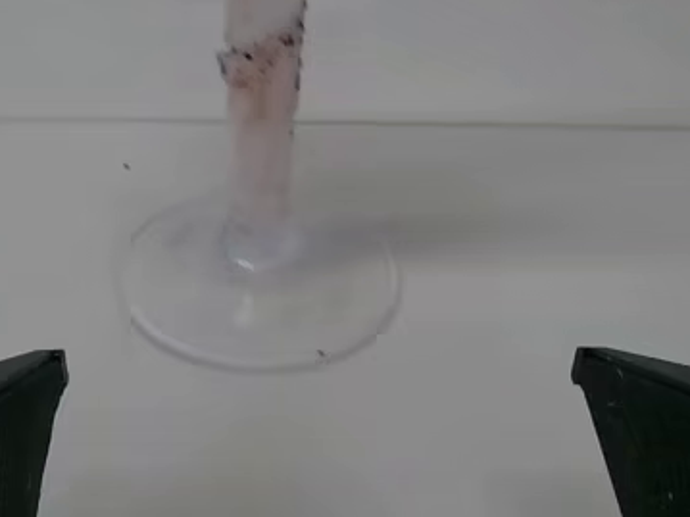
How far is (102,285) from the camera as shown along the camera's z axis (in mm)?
207

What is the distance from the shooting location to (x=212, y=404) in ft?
0.592

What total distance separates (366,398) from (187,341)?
4.9 centimetres

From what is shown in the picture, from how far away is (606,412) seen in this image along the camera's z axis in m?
0.100

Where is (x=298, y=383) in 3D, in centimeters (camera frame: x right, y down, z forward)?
(-1.2, 3.2, 19.1)

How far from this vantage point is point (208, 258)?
0.221 metres

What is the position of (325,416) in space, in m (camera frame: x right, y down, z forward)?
(-0.005, 0.038, 0.182)

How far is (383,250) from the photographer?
0.231 metres

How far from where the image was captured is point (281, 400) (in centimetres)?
18.5

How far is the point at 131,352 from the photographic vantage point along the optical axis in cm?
19.1

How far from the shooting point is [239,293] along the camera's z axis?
0.696ft

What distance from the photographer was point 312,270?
22.1 centimetres

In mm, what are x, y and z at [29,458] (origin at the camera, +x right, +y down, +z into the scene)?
(-36, 23, 81)

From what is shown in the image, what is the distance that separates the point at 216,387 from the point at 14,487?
0.366ft
